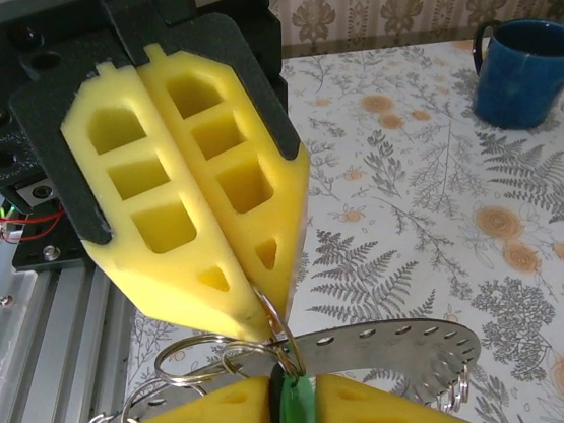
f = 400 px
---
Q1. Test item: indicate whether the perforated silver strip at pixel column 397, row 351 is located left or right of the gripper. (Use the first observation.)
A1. I'd say right.

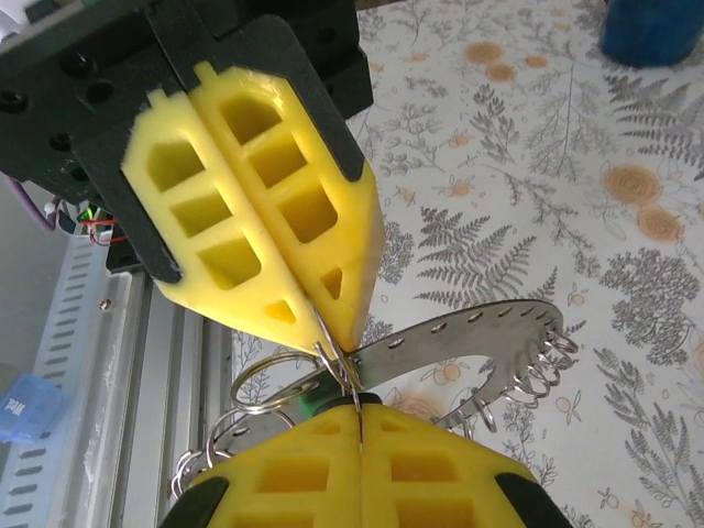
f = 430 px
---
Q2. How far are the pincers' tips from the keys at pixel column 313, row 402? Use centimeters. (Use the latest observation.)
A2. The keys at pixel column 313, row 402 is 2.3cm away.

